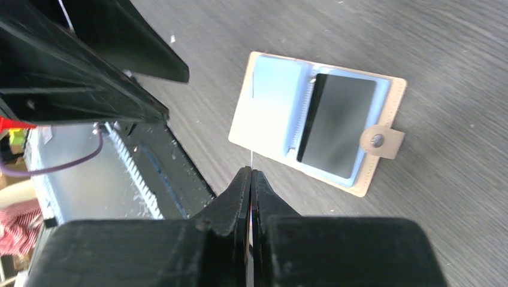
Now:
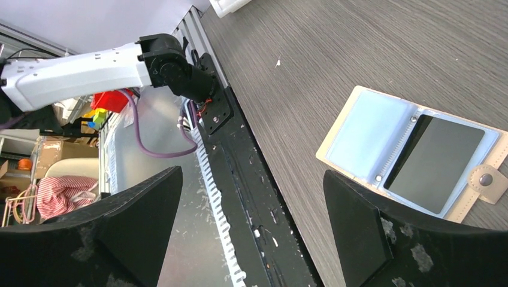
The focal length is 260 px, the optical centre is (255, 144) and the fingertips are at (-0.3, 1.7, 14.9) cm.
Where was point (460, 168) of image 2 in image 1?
[361, 125]
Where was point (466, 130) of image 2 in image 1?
[360, 83]
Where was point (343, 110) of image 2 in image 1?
[245, 82]
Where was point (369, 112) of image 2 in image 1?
[269, 80]
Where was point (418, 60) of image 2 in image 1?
[304, 9]
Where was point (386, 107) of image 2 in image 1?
[283, 71]
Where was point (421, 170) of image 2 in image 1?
[327, 135]
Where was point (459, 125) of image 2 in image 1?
[352, 80]
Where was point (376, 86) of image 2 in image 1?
[271, 48]
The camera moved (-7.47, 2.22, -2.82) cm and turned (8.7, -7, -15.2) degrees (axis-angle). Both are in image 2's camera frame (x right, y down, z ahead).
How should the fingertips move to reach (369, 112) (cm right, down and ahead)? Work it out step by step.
Match in image 1: (269, 80)
Lens distortion: small
With the camera's turn undone = (269, 80) rotated by (-8.7, 7, 15.2) degrees = (311, 130)
Disparity in x = 311 - 369 = -58 px
Pixels from centre = 311 - 255 = 56 px
Depth = (focal length * move right - pixels from centre * move ahead) / disparity = (260 * (-7.47) - 56 * (-2.82)) / (-58) = (-1942.2 - (-157.92)) / (-58) = -1784.28 / (-58) = 30.8 cm
Right of the camera = (x - centre x) * depth / focal length = (369 - 255) * 30.8 / 260 = 13.5 cm
Down from the camera = (y - centre y) * depth / focal length = (112 - 144) * 30.8 / 260 = -3.8 cm
From the fingertips = (right, down, depth) - fingertips = (13.5, -3.8, 30.8) - (-0.3, 1.7, 14.9) = (13.8, -5.5, 15.9) cm
If I closed now, would that point be between the fingertips? no
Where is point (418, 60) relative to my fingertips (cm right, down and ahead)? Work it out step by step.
Match in image 1: (304, 9)
Lens distortion: small
With the camera's turn undone = (304, 9) rotated by (-8.7, 7, 15.2) degrees = (362, 72)
Disparity in x = 362 - 418 = -56 px
Pixels from centre = 362 - 255 = 107 px
Depth = (focal length * move right - pixels from centre * move ahead) / disparity = (260 * (-7.47) - 107 * (-2.82)) / (-56) = (-1942.2 - (-301.74)) / (-56) = -1640.46 / (-56) = 29.3 cm
Right of the camera: about 18.6 cm
Down from the camera: about -9.7 cm
From the fingertips = (right, down, depth) - fingertips = (18.6, -9.7, 29.3) - (-0.3, 1.7, 14.9) = (18.9, -11.4, 14.4) cm
If I closed now, would that point be between the fingertips? no
